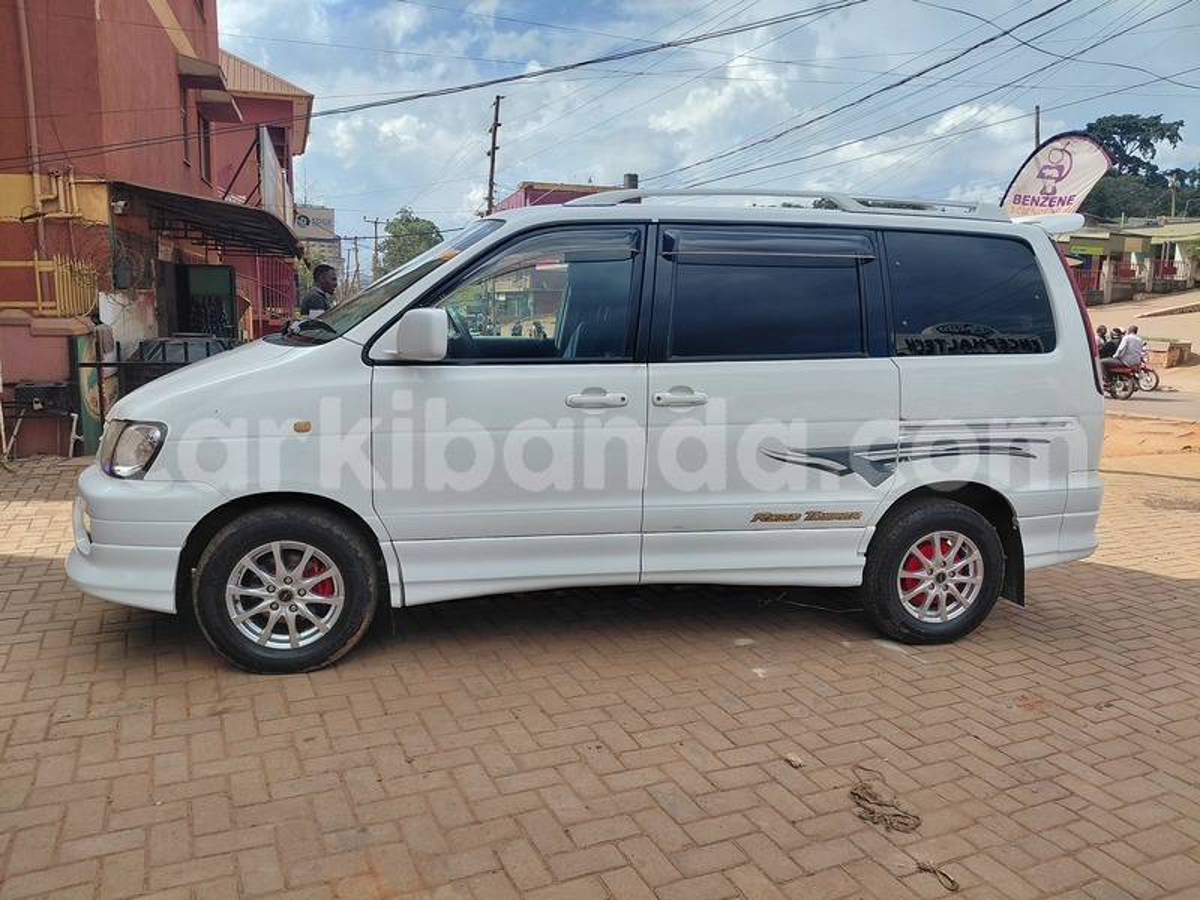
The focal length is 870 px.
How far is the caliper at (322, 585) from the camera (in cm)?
336.5
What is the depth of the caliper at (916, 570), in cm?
384.1
